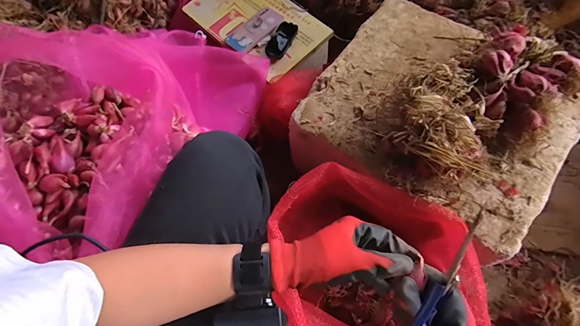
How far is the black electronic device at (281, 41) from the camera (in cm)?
78.1
